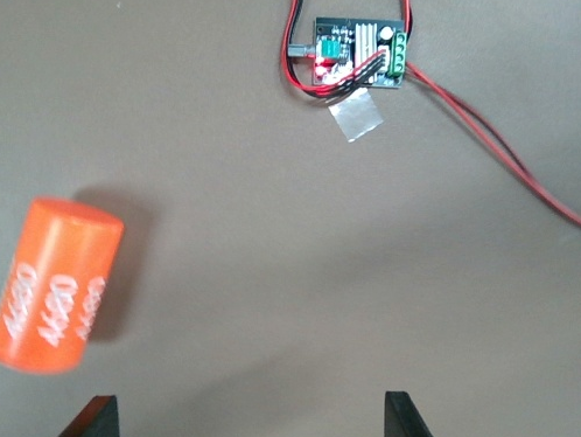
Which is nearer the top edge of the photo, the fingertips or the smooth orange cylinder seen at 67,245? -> The smooth orange cylinder seen at 67,245
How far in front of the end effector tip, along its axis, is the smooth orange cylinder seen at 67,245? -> 58mm
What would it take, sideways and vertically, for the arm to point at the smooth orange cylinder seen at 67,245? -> Left by 94mm, up by 51mm
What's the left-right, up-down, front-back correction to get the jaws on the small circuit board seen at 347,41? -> Right by 45mm, up by 158mm, forward by 94mm
